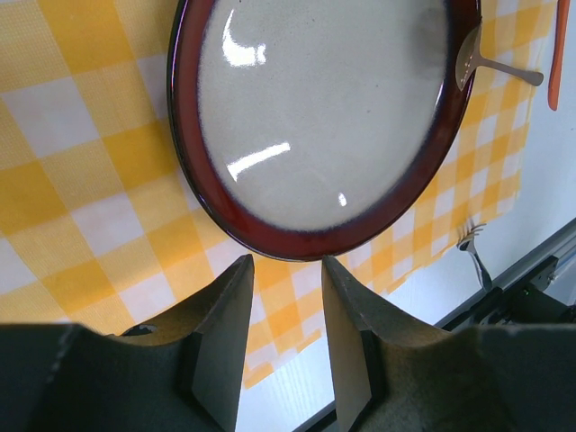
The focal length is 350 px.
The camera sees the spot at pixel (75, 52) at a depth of 134mm.
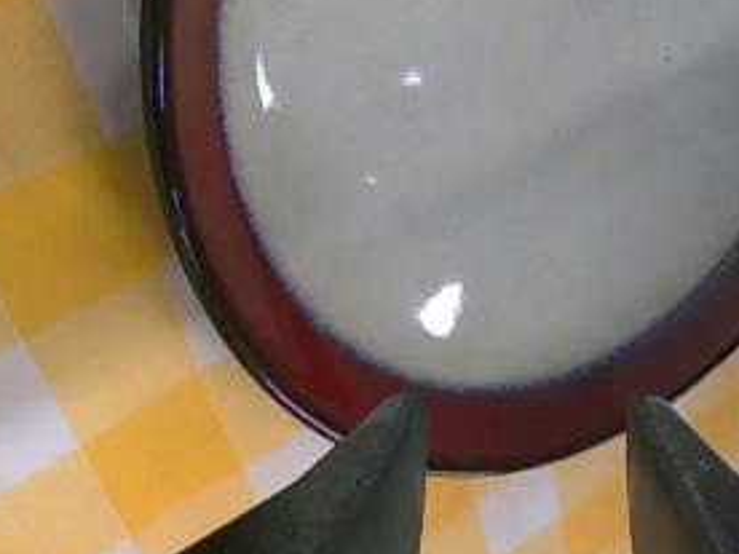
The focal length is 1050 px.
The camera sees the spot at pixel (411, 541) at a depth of 137mm.
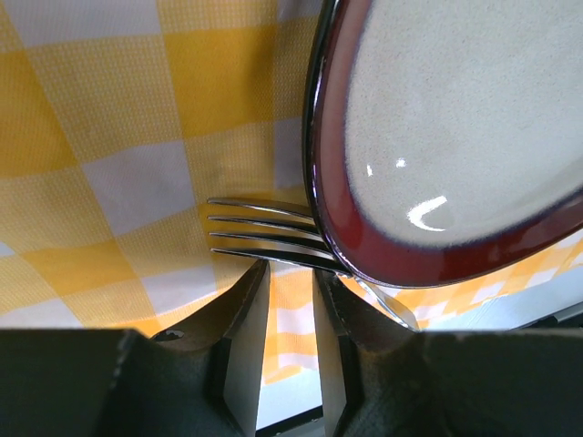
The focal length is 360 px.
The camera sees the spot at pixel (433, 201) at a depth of 140mm.
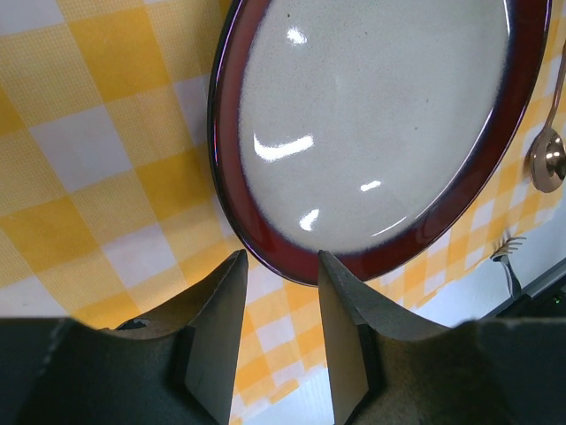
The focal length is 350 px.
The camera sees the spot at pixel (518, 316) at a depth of 478mm.
